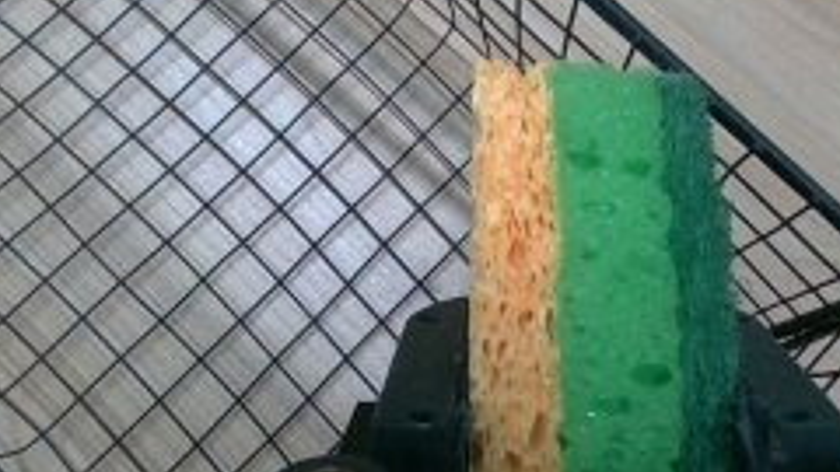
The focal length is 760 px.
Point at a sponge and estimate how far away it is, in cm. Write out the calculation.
Location: (600, 298)
Edge pixels: (469, 394), (728, 397)
Size in the image = sqrt((728 - 469)^2 + (397 - 394)^2) = 259 px
Real size: about 2.6 cm
Depth = focal length * real size / size in the image = 760 * 2.6 / 259 = 7.6 cm
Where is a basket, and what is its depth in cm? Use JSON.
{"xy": [120, 148], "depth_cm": 18.7}
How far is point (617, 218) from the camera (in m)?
0.079
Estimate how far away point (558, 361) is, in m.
0.076
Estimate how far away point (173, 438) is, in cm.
17.5
